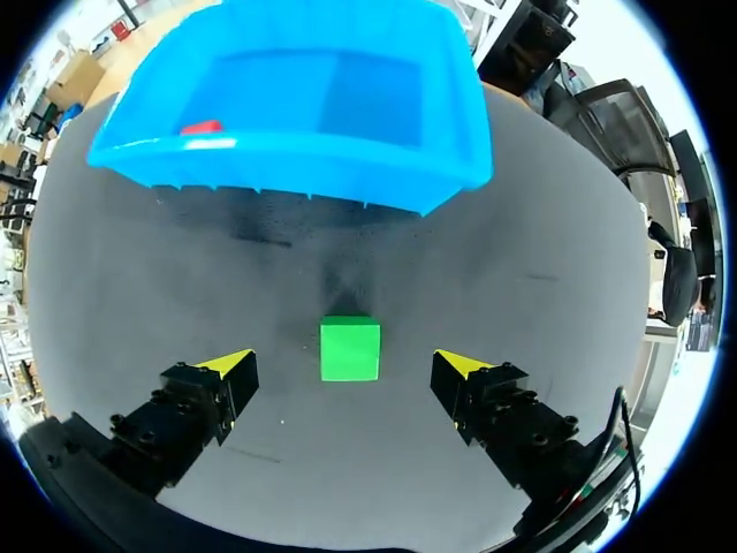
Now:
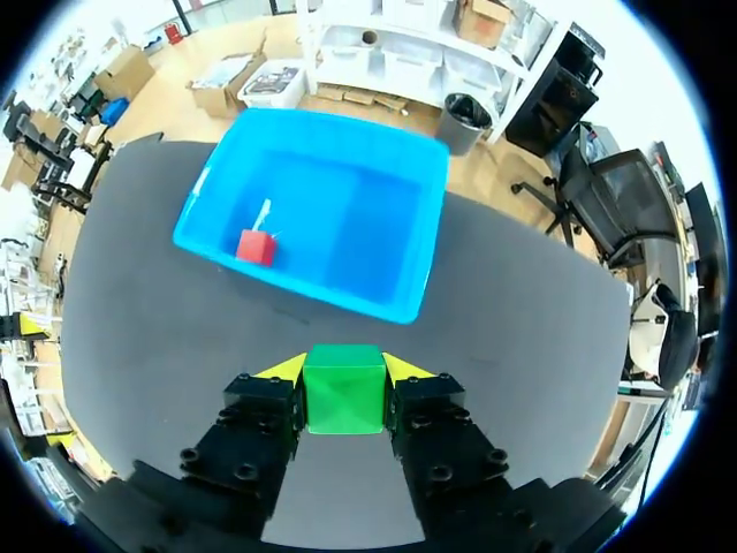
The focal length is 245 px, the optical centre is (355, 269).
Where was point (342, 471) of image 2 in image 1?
[376, 471]
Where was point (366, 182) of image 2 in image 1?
[350, 62]
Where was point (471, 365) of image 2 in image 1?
[529, 285]
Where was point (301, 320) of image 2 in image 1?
[275, 243]
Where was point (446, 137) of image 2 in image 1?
hidden
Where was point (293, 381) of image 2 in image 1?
on the gripper
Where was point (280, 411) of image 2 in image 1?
on the gripper
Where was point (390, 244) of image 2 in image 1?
[397, 122]
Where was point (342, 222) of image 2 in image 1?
[324, 103]
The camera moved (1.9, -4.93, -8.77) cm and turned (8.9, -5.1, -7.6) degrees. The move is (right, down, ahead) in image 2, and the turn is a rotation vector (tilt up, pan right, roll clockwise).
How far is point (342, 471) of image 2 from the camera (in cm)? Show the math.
Same point in image 1: (376, 471)
Lens distortion: too large to triangulate
Estimated depth ≈ 19.7 cm
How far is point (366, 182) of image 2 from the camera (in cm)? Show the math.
Same point in image 1: (350, 62)
Lens distortion: too large to triangulate
Estimated depth ≈ 26.0 cm
